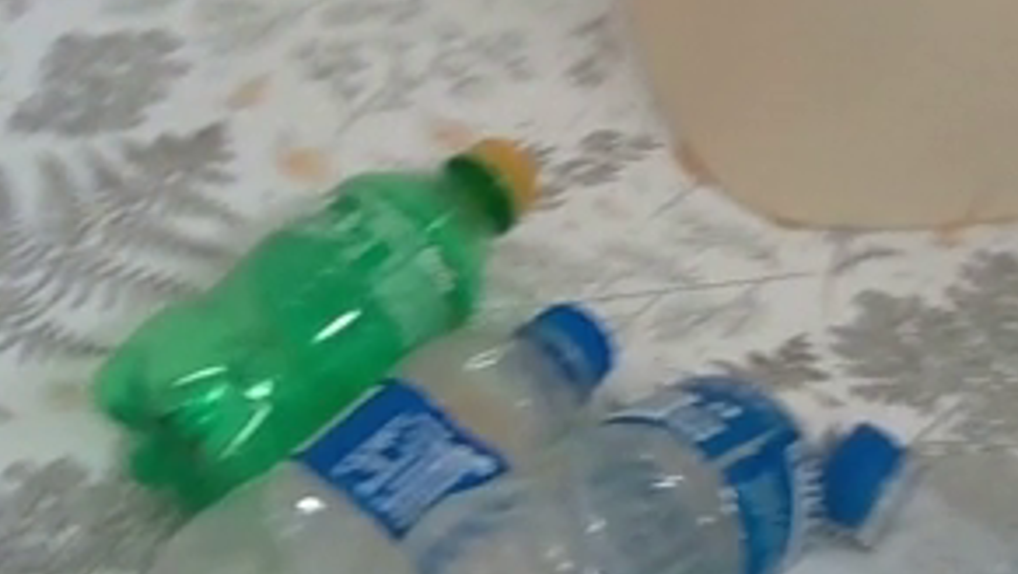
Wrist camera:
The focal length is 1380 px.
Operator: From the camera, which is not to the left of the other, the bottle cap at <865, 463> or the green bottle at <236, 376>?
Robot: The bottle cap.
Operator: If this photo were mirrored horizontally, which would appear on the left, the bottle cap at <865, 463> or the green bottle at <236, 376>?
Robot: The bottle cap.
Operator: If you swept your eyes up from the bottom edge of the picture, which of the green bottle at <236, 376> or the bottle cap at <865, 463> would you come to first?
Robot: The bottle cap.
Operator: Calling sorted(objects, key=lambda o: o.y) on pixel coordinates with y pointing down, which is first, the green bottle at <236, 376> or the bottle cap at <865, 463>?
Robot: The green bottle.
